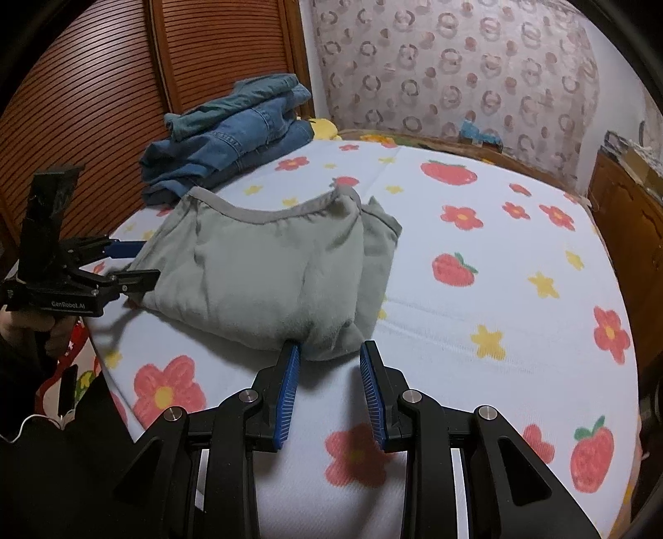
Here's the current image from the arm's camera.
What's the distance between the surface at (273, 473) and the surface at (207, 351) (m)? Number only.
0.088

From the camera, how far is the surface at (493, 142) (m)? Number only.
1.336

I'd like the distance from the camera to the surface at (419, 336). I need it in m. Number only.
0.143

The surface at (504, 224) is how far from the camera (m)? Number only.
0.209

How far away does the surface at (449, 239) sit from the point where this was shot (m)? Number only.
0.199

